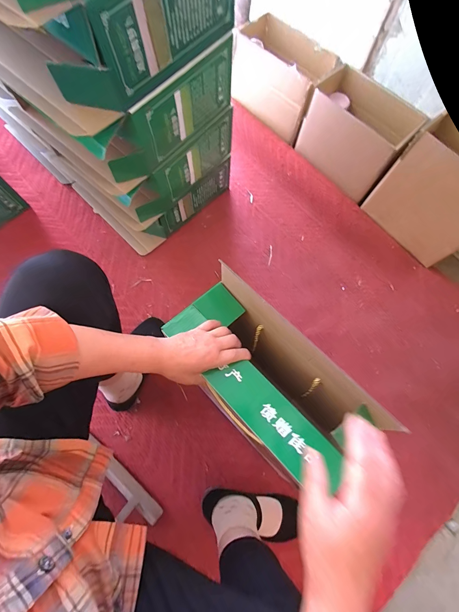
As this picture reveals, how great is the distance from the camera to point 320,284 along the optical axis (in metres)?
0.835

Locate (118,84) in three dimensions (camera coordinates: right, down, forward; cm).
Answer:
(-16.1, -32.2, 40.9)

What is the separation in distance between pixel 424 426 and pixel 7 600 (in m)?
0.851

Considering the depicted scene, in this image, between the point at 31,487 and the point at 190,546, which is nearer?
the point at 31,487

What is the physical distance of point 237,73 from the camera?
871 mm

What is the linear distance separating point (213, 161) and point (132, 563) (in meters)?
0.815

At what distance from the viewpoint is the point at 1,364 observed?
0.270m

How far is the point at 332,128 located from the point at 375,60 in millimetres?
167

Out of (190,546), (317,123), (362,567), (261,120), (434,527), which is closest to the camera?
(362,567)

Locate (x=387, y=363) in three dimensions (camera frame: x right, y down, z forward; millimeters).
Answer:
(430, 157, 765)

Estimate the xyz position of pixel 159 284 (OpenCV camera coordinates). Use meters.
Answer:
(-0.203, -0.062, 0.810)

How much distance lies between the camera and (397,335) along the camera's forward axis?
0.779m

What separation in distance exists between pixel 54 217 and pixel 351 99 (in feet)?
3.118

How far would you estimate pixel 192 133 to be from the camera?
60.6cm

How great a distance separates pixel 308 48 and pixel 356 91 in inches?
7.56

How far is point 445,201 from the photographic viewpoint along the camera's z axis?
0.662m

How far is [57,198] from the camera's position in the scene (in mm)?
892

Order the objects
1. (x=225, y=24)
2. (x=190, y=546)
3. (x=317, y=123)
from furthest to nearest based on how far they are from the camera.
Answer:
1. (x=317, y=123)
2. (x=190, y=546)
3. (x=225, y=24)

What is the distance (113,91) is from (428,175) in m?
0.678

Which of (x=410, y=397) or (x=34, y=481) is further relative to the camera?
(x=410, y=397)

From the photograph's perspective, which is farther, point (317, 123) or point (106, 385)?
point (317, 123)

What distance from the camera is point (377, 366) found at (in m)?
0.763

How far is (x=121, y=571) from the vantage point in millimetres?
341
